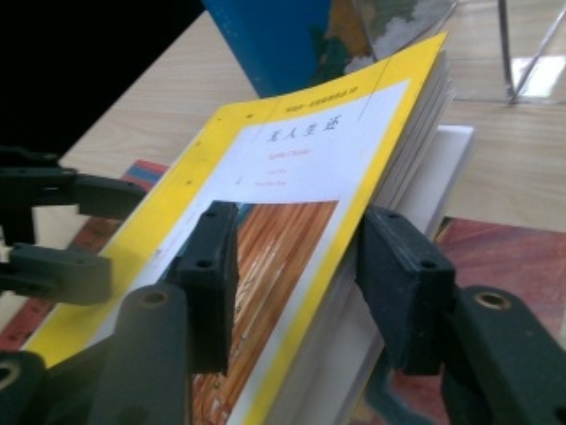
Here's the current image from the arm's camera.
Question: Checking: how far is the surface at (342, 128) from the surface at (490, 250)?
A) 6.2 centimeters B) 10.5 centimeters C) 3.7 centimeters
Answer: A

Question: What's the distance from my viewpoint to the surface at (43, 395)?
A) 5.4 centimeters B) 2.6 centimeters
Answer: A

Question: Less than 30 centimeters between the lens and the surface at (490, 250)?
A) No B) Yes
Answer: B

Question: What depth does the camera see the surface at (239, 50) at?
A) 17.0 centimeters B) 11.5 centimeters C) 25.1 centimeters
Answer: C

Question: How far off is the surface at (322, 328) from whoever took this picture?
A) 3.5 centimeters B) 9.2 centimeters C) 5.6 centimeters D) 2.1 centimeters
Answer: B

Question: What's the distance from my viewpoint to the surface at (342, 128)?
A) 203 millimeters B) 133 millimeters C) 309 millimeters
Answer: B

